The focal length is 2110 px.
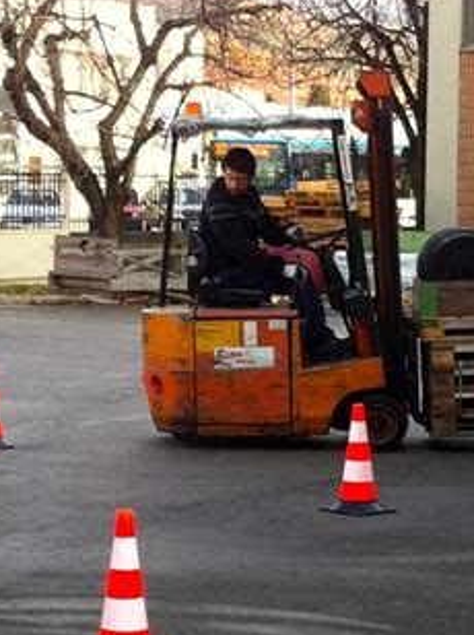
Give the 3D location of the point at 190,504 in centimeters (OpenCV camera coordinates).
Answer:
(-29, 118, 1324)

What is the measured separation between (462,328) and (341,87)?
60.0 meters

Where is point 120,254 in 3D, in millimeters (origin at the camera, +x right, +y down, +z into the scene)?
(-1886, -1017, 34135)

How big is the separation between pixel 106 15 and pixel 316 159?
107ft

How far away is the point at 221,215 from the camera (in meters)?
15.4

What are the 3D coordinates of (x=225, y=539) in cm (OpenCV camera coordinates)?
(-6, 126, 1192)

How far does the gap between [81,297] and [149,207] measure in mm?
10005

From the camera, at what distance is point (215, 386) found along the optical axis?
15694mm

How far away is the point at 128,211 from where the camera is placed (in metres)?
44.6

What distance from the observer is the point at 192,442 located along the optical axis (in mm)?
16378

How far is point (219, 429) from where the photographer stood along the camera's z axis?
52.0 feet

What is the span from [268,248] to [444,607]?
613 centimetres

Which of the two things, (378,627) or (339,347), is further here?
(339,347)

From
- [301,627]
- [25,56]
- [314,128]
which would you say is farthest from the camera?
[25,56]

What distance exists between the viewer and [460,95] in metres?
32.9

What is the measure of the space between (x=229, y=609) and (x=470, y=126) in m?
23.6

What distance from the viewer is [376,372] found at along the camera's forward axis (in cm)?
1568

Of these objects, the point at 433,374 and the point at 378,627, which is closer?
the point at 378,627

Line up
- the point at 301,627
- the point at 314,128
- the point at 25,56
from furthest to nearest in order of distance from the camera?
the point at 25,56 > the point at 314,128 > the point at 301,627

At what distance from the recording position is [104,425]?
1743 centimetres

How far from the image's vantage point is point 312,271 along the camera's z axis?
15.6m

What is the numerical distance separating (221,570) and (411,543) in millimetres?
1391
